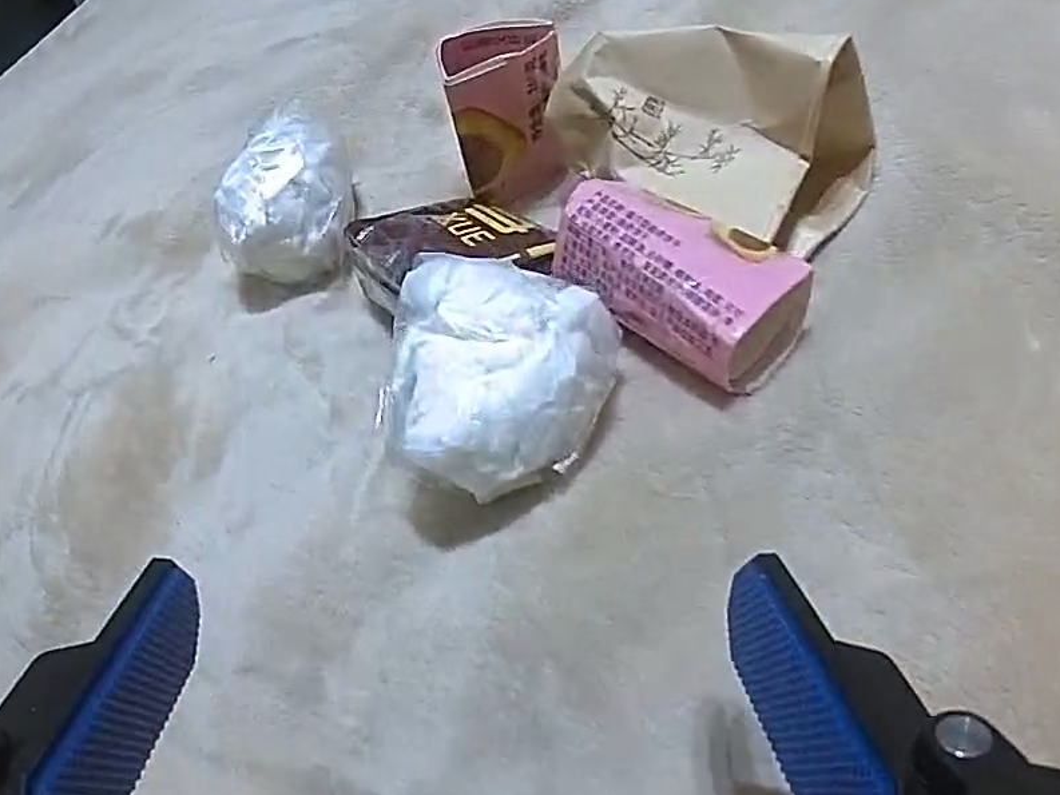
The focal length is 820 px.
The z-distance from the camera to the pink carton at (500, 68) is 23.9 cm.
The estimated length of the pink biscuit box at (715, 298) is 6.7 cm.
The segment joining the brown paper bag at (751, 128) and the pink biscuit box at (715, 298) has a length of 7.0 cm.
